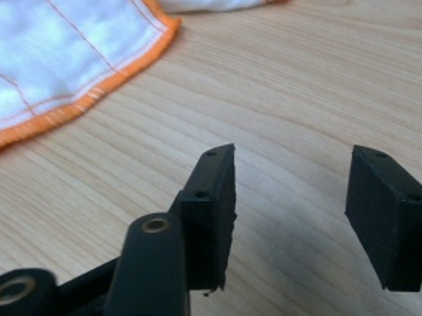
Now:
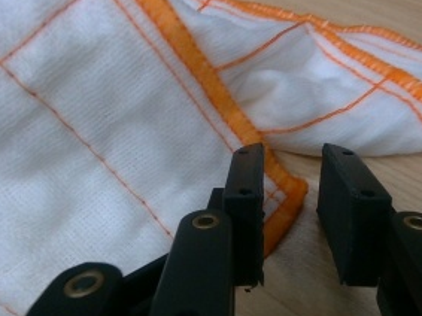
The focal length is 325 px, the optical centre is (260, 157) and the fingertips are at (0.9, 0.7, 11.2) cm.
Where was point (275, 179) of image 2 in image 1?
[162, 21]
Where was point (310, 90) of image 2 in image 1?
out of view
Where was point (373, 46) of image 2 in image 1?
out of view
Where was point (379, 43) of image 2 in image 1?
out of view
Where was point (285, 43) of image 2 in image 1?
out of view
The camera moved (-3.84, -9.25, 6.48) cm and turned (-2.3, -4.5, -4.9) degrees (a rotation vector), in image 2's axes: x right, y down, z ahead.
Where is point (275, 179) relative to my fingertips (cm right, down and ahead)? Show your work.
Same point in image 1: (162, 21)
Lens distortion: small
With the camera's turn undone = (162, 21) rotated by (2.3, 4.5, 4.9) degrees = (200, 1)
Parallax in y = 1 − 179 = -178 px
Pixels from centre = 1 − 157 = -156 px
Depth = (focal length × move down − pixels from centre × move ahead) / parallax = (325 × (-9.25) − (-156) × 6.48) / (-178) = (-3006.25 − (-1010.88)) / (-178) = -1995.37 / (-178) = 11.2 cm
Right of the camera = (x − centre x) × depth / focal length = (275 − 260) × 11.2 / 325 = 0.5 cm
Down from the camera = (y − centre y) × depth / focal length = (179 − 157) × 11.2 / 325 = 0.8 cm
From the fingertips = (right, down, depth) − fingertips = (0.5, 0.8, 11.2) − (0.9, 0.7, 11.2) = (-0.4, 0.1, 0.0) cm
Between the fingers? yes
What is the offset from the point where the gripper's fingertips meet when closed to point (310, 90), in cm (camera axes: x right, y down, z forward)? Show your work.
Same point in image 1: out of view, so can't triangulate
Depth by eye ≈ 12.4 cm
Right of the camera = (x − centre x) × depth / focal length = (310 − 260) × 12.4 / 325 = 1.9 cm
Down from the camera = (y − centre y) × depth / focal length = (90 − 157) × 12.4 / 325 = -2.6 cm
From the fingertips = (right, down, depth) − fingertips = (1.9, -2.6, 12.4) − (0.9, 0.7, 11.2) = (1.0, -3.3, 1.2) cm
Between the fingers? no
